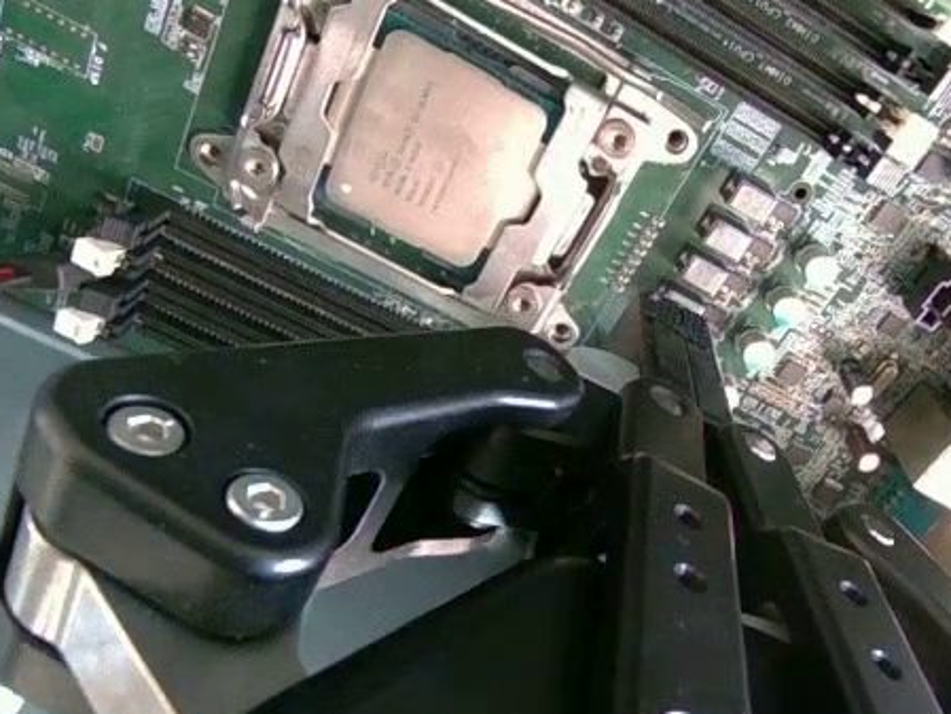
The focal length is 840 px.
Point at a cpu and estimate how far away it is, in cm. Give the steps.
Location: (431, 134)
Edge pixels: (351, 108), (533, 203)
Apparent size = √((533 − 351)² + (203 − 108)²) = 205 px
Real size ≈ 4.5 cm
Depth = focal length × real size ÷ apparent size = 840 × 4.5 ÷ 205 = 18.4 cm
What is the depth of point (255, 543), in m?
0.069
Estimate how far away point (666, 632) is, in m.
0.075
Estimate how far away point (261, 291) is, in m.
0.212
